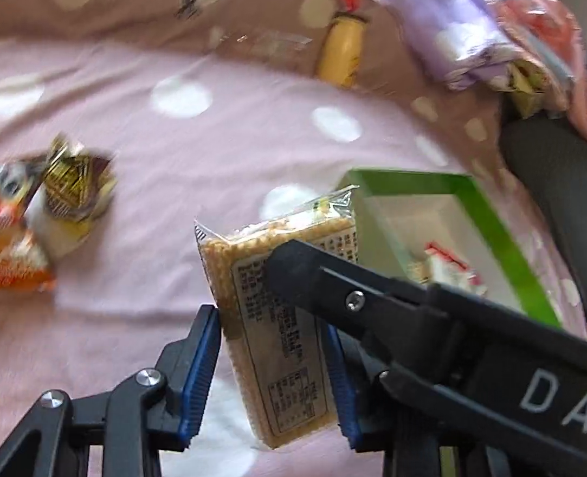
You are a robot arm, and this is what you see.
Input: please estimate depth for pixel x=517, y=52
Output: roughly 54.6 centimetres
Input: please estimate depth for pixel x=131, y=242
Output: roughly 22.5 centimetres
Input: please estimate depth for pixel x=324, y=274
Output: roughly 8.9 centimetres
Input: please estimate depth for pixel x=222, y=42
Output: roughly 45.1 centimetres
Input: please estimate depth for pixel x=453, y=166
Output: roughly 55.5 centimetres
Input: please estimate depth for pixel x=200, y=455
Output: roughly 16.0 centimetres
